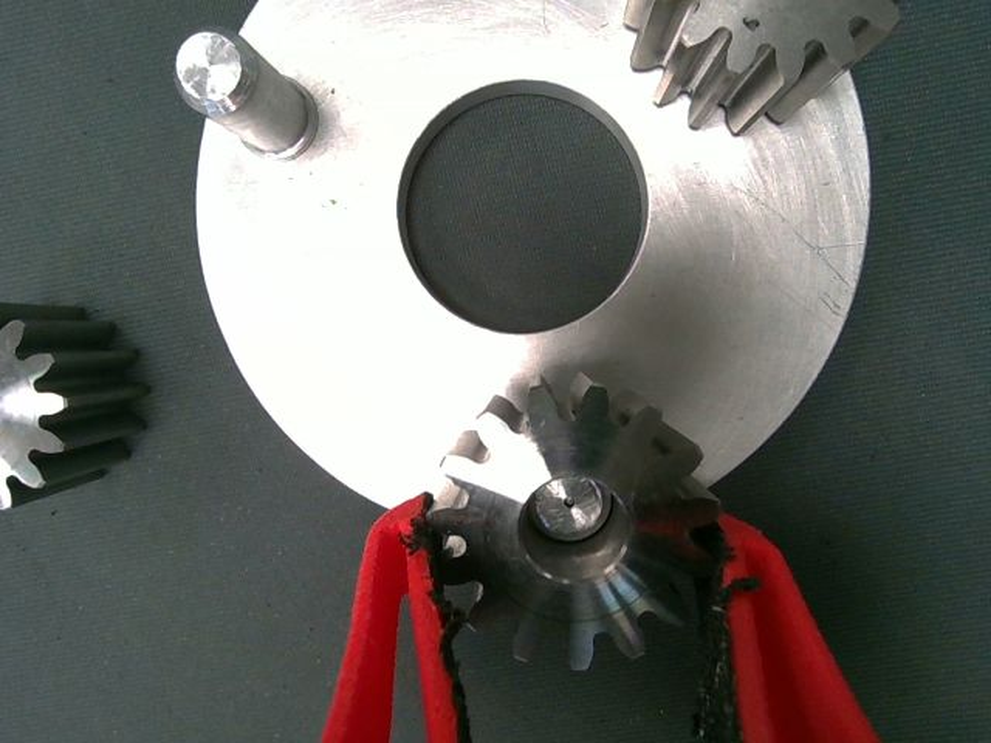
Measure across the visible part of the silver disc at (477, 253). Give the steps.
Physical size ≈ 13.7 cm
Endpoints: (202, 253), (863, 253)
Size in pixels = 863 - 202 = 661 px
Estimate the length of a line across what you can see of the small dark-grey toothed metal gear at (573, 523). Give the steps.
Physical size ≈ 4.1 cm
Endpoints: (442, 558), (704, 489)
Size in pixels = √((704 - 442)² + (558 - 489)²) = 271 px
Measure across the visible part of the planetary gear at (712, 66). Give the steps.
Physical size ≈ 3.8 cm
Endpoints: (632, 66), (852, 66)
Size in pixels = 852 - 632 = 220 px
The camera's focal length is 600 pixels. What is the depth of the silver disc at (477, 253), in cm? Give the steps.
Distance = focal length · physical size / size in pixels = 600 · 13.7 / 661 = 12.4 cm
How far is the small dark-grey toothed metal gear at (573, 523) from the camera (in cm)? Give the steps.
Distance = focal length · physical size / size in pixels = 600 · 4.1 / 271 = 9.1 cm
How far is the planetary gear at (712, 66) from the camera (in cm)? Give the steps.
Distance = focal length · physical size / size in pixels = 600 · 3.8 / 220 = 10.4 cm
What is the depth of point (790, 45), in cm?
9.2
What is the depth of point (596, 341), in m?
0.125
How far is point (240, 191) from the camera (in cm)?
12.5
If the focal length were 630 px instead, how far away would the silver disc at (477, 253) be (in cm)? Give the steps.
Distance = focal length · physical size / size in pixels = 630 · 13.7 / 661 = 13.1 cm
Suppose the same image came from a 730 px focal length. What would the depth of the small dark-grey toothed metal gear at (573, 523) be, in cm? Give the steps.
Distance = focal length · physical size / size in pixels = 730 · 4.1 / 271 = 11.0 cm
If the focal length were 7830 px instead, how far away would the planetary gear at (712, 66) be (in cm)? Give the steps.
Distance = focal length · physical size / size in pixels = 7830 · 3.8 / 220 = 135.2 cm
